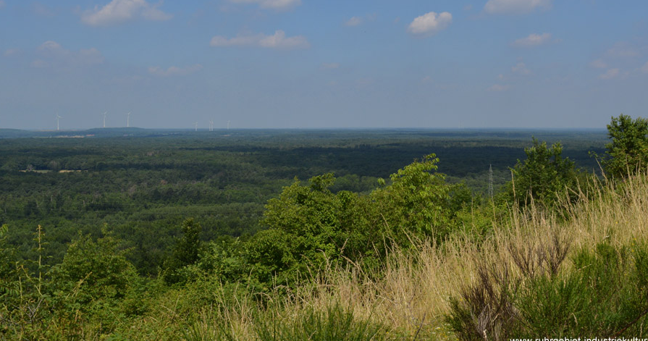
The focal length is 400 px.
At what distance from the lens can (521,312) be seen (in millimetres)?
3004

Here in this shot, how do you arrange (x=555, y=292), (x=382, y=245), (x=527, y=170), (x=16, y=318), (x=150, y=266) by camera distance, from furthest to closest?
1. (x=150, y=266)
2. (x=527, y=170)
3. (x=382, y=245)
4. (x=16, y=318)
5. (x=555, y=292)

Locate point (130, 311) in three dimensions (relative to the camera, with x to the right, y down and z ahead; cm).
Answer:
(-876, 641, 1829)

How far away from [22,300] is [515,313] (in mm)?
5375

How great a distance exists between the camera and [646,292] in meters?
3.05

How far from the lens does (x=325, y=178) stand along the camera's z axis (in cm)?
2241

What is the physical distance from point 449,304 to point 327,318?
119cm

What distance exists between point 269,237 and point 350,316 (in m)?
16.2

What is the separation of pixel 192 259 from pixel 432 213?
2972 centimetres

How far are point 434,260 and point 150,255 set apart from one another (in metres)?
66.1

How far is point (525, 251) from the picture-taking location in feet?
12.6

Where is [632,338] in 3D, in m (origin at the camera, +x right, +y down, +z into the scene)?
(2.04, 1.11, 2.70)

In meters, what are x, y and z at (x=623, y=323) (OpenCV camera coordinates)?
(2.06, 1.05, 2.79)

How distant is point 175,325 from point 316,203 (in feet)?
51.1

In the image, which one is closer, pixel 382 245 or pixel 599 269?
pixel 599 269

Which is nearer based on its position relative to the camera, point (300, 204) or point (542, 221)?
point (542, 221)

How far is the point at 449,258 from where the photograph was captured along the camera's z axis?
4.80 metres

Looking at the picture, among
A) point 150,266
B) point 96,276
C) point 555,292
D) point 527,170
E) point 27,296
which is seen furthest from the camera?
point 150,266

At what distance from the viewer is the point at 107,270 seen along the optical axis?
2883 cm

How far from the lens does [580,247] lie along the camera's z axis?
4.03m

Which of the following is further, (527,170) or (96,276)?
(527,170)

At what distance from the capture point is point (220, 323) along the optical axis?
3.52 m

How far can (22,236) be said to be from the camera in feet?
249
